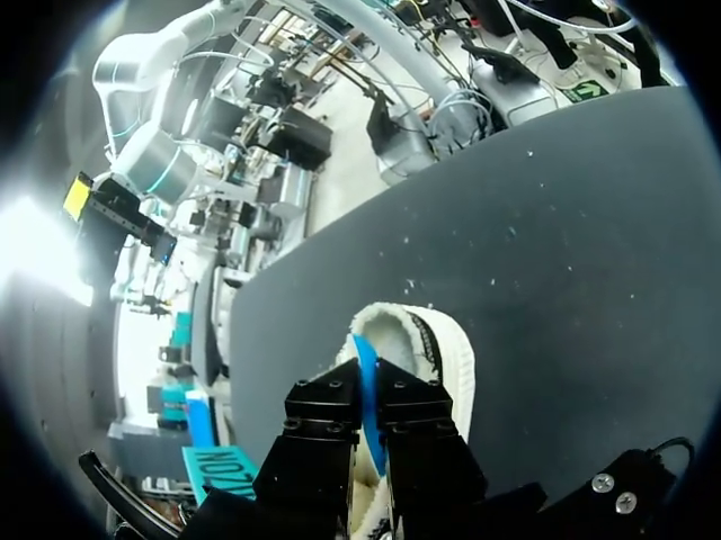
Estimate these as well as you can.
How much distance separates the camera from the shoe near x=444, y=343? No need to be exact.
=> 11 cm
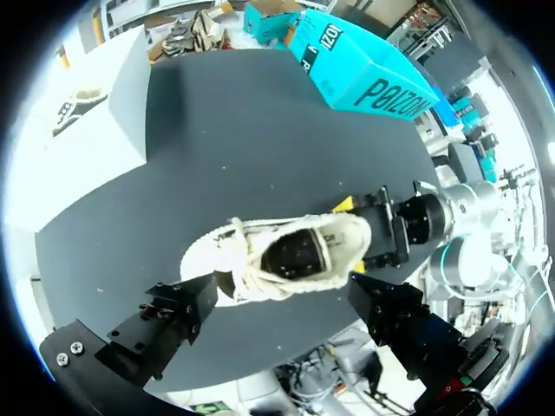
How much distance separates the camera from the spot at x=311, y=293? No need to be exact.
=> 26 cm
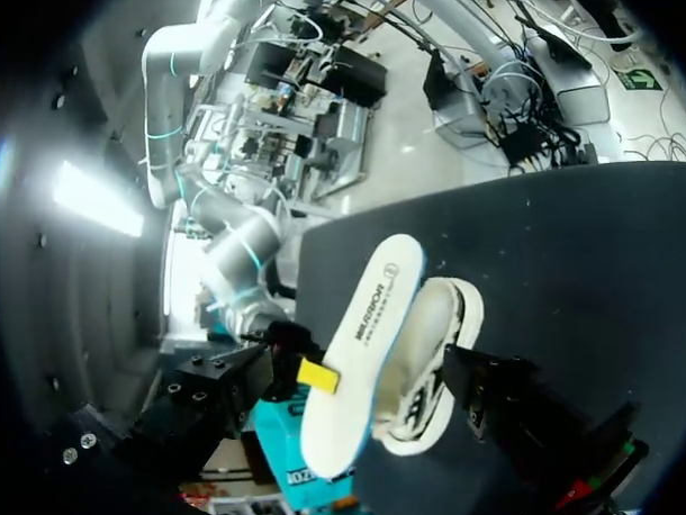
How much distance separates the camera from the insole near x=366, y=340? No need to be exact.
=> 18 cm
